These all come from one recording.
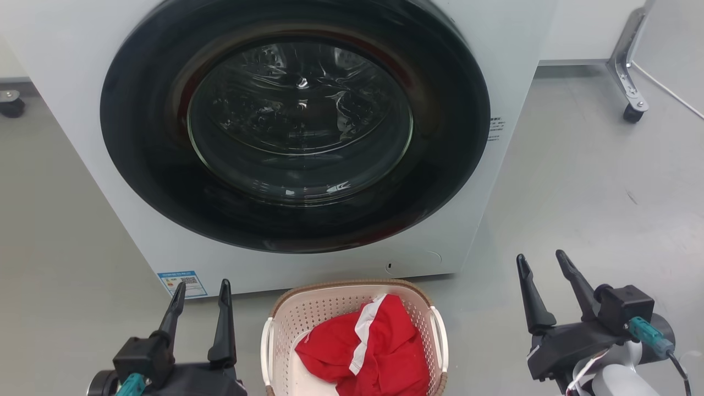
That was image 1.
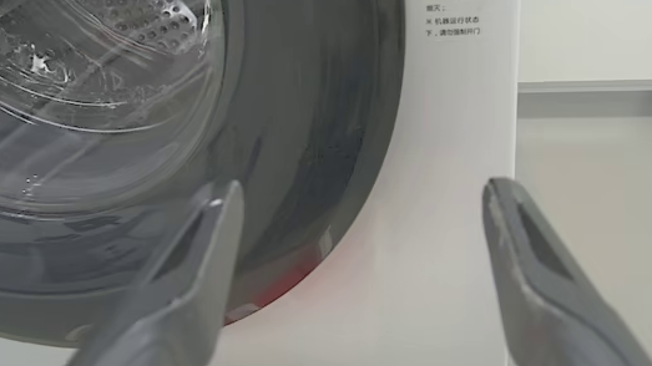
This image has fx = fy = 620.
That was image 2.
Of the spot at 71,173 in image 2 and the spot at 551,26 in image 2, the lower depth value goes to the spot at 71,173 in image 2.
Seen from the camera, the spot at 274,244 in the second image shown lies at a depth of 16 inches.
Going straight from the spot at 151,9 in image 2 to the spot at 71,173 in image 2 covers 5 inches.
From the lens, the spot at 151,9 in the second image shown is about 16 inches away.
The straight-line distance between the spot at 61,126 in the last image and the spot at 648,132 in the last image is 37 inches.
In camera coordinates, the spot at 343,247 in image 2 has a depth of 17 inches.
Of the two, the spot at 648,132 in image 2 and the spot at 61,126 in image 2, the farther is the spot at 648,132 in image 2.
